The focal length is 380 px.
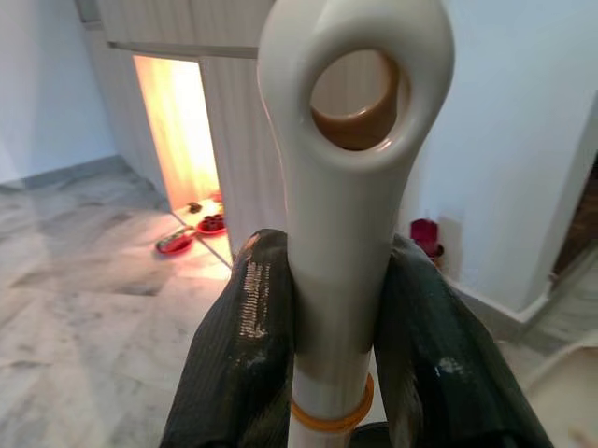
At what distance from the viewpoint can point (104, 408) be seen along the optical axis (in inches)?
35.44

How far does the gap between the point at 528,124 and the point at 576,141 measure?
9.5cm

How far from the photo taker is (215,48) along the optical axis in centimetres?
90.0

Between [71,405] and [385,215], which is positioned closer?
[385,215]

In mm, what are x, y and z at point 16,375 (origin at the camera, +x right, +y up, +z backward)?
(-747, -396, -991)

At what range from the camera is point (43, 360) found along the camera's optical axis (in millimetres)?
1026

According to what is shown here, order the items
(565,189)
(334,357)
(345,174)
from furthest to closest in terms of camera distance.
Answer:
(565,189), (334,357), (345,174)

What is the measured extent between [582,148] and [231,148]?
80.3 cm

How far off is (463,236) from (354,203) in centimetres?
105.0

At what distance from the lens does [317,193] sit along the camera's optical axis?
65mm

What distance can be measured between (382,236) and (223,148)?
3.390 feet

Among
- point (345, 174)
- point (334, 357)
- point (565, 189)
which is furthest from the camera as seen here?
point (565, 189)

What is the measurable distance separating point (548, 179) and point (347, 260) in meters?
0.924

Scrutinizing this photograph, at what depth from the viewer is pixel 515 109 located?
32.51 inches

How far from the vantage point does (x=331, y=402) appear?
9.6 centimetres

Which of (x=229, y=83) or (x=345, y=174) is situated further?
(x=229, y=83)

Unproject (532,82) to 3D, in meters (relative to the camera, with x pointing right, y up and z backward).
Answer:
(0.475, 0.294, -0.793)

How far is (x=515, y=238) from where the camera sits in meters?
0.912

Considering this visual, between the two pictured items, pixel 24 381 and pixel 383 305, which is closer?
pixel 383 305

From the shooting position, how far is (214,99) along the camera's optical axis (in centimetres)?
99.6

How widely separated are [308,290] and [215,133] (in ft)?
3.460

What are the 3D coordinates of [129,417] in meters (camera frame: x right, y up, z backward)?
(-0.404, -0.451, -0.880)

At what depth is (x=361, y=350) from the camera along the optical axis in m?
0.089
